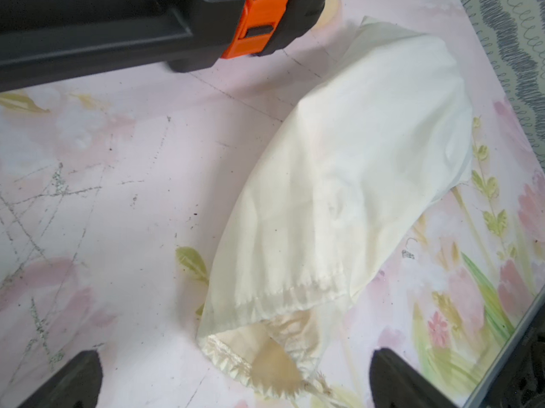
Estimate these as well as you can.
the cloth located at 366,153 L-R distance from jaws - right by 94 mm
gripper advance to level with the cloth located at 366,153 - 135 mm
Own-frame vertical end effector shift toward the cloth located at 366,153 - up
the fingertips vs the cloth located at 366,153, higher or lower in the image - lower
